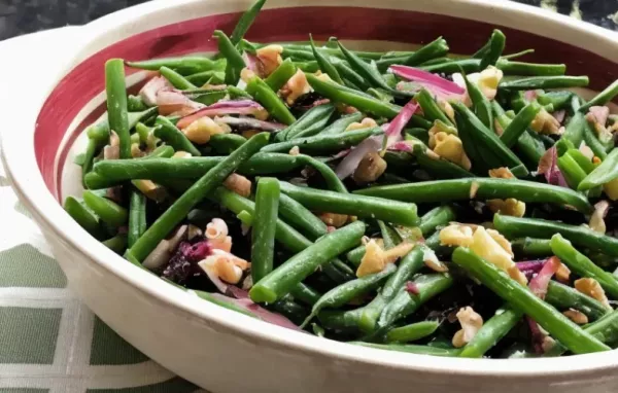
Operator: Work out how long the green bean at (482, 191) is. Reply in plain English.
Robot: 8.1cm.
Operator: To pick up the green bean at (482, 191), how wide is it across? Reply in plain English.
Robot: 0.7cm or so.
Operator: To grasp the chopped walnut at (202, 130), what opening width is needed? Reply in plain English.
Robot: Somewhere near 0.9cm.
Operator: Can I get the width of the shredded radicchio at (186, 261)? Reply in plain English.
Robot: Probably around 1.1cm.
